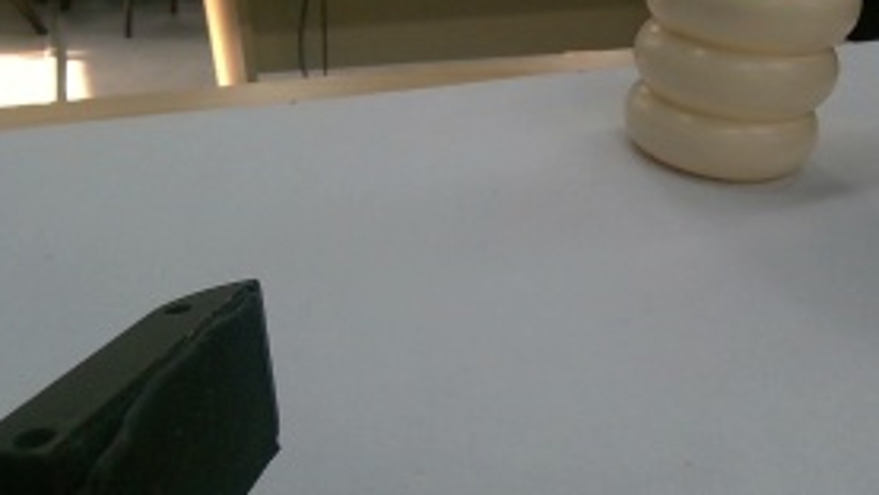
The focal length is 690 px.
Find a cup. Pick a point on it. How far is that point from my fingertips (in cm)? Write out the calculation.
Where the fingertips would meet: at (601, 305), depth ≈ 11.2 cm
Cup: at (747, 26), depth ≈ 30.4 cm
Forward = object depth − fingertip depth = 30.4 − 11.2 = 19.2 cm
Right of the fingertips ≈ 8.2 cm
Down from the fingertips ≈ -12.0 cm
Distance = √(forward² + right² + down²) = √(19.2² + 8.2² + (-12.0)²) = 24.1 cm
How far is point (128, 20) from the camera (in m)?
2.685
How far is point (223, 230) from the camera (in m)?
0.279
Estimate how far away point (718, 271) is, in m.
0.286
